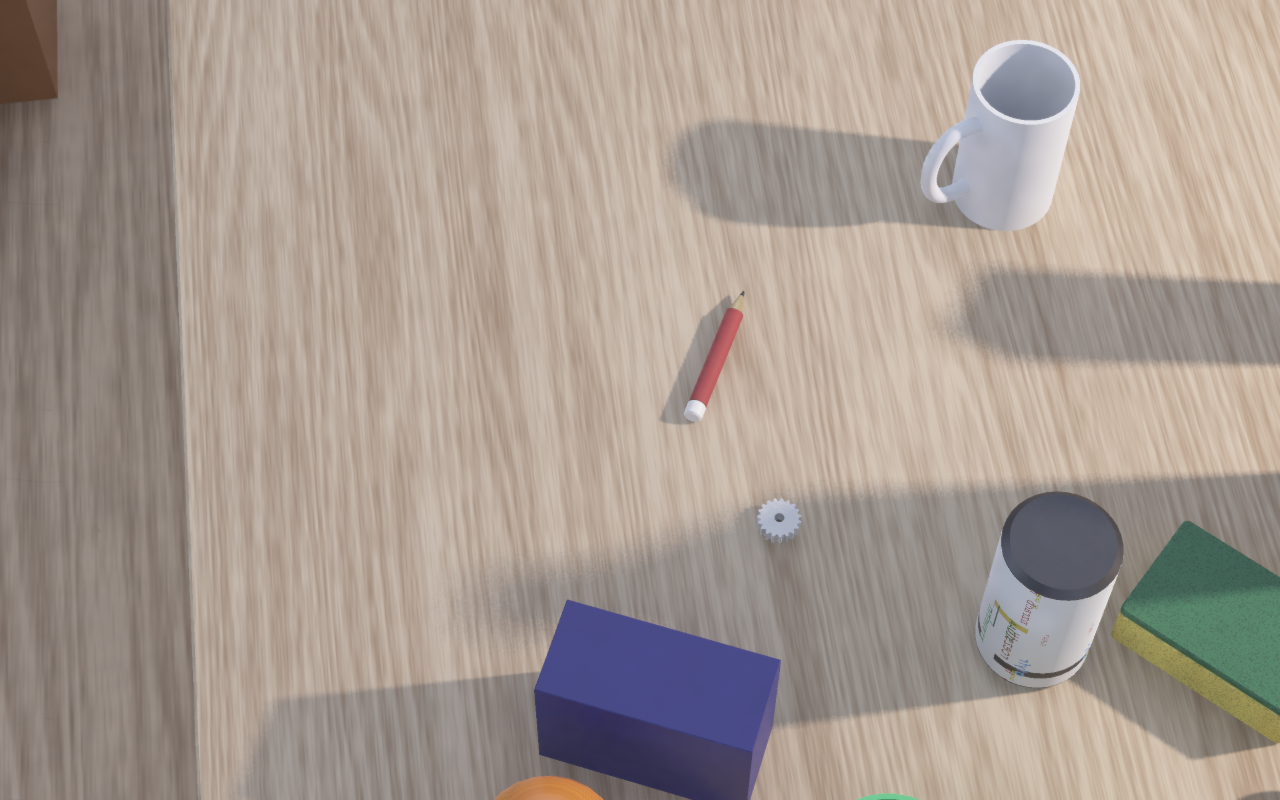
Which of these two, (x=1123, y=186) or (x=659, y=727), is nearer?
(x=659, y=727)

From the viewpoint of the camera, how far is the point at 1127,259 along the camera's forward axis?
1.542 metres

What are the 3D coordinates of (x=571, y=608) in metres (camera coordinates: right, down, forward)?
(-0.037, 0.113, 1.313)

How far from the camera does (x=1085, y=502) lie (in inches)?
51.66

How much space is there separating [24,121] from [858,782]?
144.0 centimetres

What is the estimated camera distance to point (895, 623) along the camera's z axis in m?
1.409

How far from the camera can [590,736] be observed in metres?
1.319

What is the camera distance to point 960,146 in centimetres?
152.9

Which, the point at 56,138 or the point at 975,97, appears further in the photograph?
the point at 56,138

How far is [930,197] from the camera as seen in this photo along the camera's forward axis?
1518 mm

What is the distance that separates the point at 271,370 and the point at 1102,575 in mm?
530

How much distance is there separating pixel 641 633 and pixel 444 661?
14.7cm

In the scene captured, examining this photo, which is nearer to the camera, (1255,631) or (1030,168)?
(1255,631)

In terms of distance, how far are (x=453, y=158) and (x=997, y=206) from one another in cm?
35.4

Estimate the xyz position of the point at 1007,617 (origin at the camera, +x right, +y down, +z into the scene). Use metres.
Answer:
(0.203, 0.120, 1.331)

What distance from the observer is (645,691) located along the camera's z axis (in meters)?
1.288

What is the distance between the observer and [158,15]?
100.42 inches

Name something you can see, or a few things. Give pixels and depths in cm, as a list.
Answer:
- block [655, 705]: 128.4 cm
- marker [715, 361]: 148.8 cm
